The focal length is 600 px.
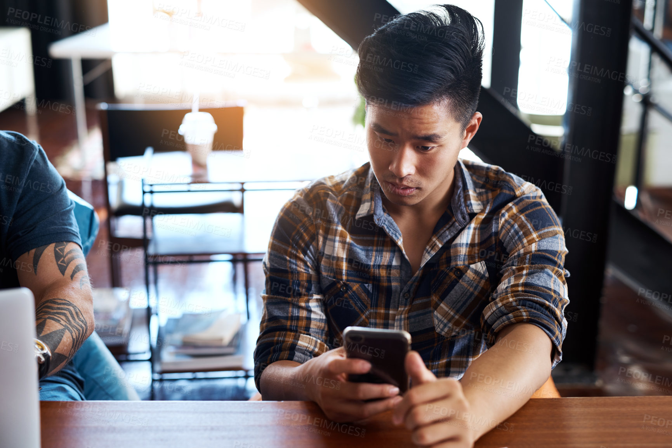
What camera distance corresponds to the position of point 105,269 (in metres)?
3.07

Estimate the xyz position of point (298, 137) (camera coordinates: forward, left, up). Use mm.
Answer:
(5086, 321, 739)

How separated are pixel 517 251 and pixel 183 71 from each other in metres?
5.87

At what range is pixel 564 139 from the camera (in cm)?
203

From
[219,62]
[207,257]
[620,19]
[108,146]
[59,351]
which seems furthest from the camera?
[219,62]

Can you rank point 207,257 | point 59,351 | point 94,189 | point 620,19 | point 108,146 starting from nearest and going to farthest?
1. point 59,351
2. point 620,19
3. point 108,146
4. point 207,257
5. point 94,189

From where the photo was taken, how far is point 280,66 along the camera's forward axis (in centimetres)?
625

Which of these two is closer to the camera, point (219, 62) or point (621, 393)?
point (621, 393)

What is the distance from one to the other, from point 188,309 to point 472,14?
1.95 metres

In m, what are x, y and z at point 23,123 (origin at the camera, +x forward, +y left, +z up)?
(5.46, 2.86, 0.92)

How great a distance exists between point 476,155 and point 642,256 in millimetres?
840

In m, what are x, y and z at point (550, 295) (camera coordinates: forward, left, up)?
(1.08, -0.39, -0.13)

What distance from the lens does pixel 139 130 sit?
237cm

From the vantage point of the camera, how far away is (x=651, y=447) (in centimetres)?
83

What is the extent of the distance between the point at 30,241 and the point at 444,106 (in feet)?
2.86

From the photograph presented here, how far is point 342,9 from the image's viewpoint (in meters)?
1.80

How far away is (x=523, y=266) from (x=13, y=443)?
87 cm

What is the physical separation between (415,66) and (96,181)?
355 centimetres

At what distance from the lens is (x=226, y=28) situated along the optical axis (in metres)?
5.03

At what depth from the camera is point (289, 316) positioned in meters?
1.15

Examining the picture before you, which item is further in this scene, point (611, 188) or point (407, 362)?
point (611, 188)

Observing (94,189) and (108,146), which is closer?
(108,146)

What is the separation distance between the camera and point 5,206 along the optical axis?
47.8 inches
